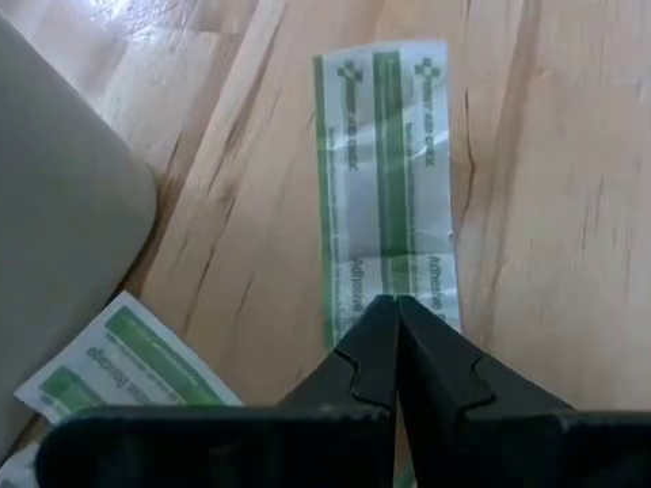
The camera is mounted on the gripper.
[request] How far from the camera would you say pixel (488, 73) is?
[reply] 125 mm
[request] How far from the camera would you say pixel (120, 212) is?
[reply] 122 mm
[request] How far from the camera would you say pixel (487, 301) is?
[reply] 104 mm
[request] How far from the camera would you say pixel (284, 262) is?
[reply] 119 mm
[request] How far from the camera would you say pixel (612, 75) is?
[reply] 116 mm
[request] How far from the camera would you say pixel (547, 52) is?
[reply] 123 mm
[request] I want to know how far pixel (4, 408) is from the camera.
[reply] 113 mm
